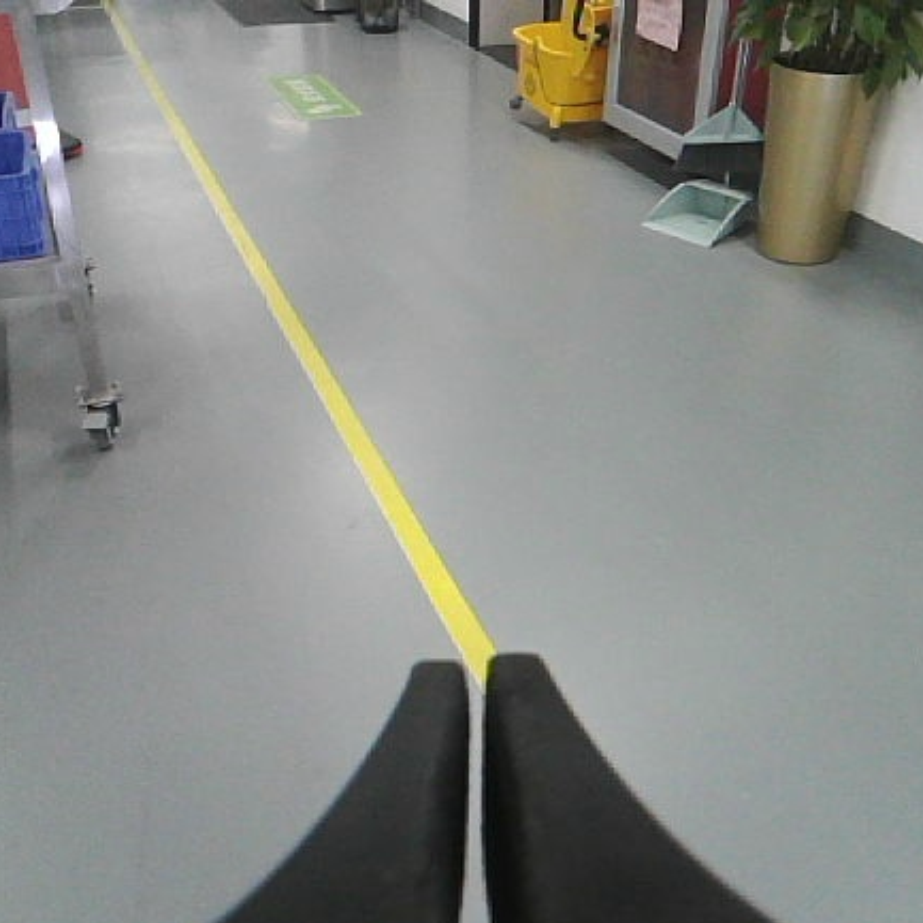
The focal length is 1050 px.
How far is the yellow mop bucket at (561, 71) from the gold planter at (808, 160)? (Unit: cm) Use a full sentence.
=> The distance of the yellow mop bucket at (561, 71) from the gold planter at (808, 160) is about 137.8 centimetres.
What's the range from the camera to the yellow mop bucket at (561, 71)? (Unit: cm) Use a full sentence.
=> The yellow mop bucket at (561, 71) sits 392.1 centimetres from the camera.
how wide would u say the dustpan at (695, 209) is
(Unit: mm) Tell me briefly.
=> The dustpan at (695, 209) is roughly 279 millimetres across.
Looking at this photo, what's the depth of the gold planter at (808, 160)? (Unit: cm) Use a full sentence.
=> The distance from the camera to the gold planter at (808, 160) is 284.6 centimetres.
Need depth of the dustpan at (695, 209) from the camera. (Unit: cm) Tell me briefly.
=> The dustpan at (695, 209) sits 325.4 centimetres from the camera.
